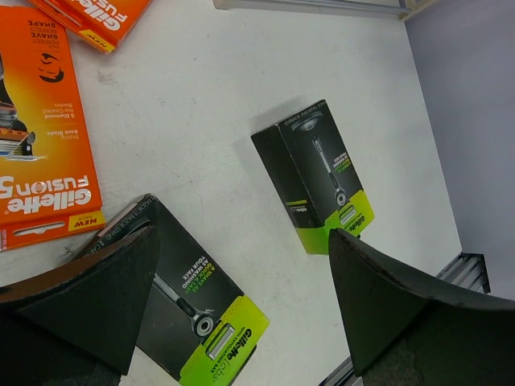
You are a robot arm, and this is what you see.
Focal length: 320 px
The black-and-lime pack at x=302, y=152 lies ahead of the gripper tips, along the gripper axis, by 20.2 centimetres.
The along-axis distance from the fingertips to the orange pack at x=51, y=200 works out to 7.7 centimetres.
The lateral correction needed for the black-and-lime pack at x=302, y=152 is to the right.
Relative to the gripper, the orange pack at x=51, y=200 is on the left.
